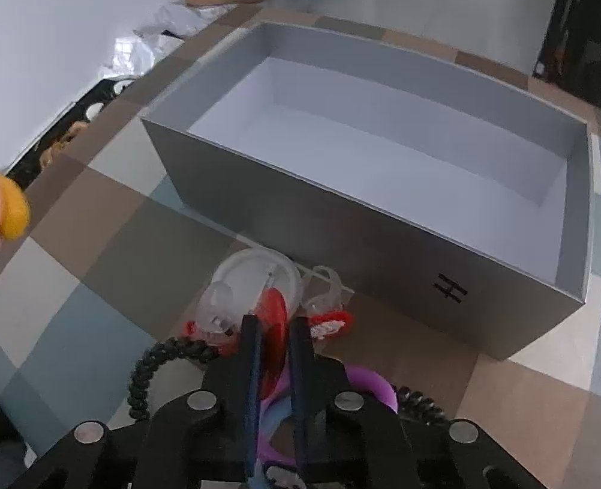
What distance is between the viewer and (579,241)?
10.5 centimetres

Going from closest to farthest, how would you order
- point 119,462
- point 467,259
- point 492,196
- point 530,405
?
point 119,462
point 467,259
point 530,405
point 492,196

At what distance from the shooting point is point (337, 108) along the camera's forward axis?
0.208m

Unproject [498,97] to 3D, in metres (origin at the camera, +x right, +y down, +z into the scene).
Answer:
(0.094, -0.068, 0.147)

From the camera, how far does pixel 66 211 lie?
0.654ft

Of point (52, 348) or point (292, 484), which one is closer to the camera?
point (292, 484)

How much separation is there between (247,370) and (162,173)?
15.5 centimetres

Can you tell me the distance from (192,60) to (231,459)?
11.61 inches

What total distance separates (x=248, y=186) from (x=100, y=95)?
101.3 cm

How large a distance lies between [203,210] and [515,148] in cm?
16.4

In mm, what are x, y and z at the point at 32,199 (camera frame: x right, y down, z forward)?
(-187, -30, 208)

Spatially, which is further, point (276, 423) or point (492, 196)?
point (492, 196)

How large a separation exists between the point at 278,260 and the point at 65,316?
11.7 cm

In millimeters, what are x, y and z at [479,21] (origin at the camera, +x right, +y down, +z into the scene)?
(673, -800, 1063)

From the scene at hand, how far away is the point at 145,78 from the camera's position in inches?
10.39

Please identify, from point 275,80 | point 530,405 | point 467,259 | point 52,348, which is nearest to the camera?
point 467,259

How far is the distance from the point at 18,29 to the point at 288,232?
968 millimetres

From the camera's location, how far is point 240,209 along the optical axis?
16.0 cm

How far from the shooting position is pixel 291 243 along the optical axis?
6.26 inches

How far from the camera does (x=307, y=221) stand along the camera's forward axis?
0.137 metres

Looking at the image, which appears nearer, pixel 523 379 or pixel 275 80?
pixel 523 379

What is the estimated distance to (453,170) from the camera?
0.191 metres

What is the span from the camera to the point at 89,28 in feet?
2.544
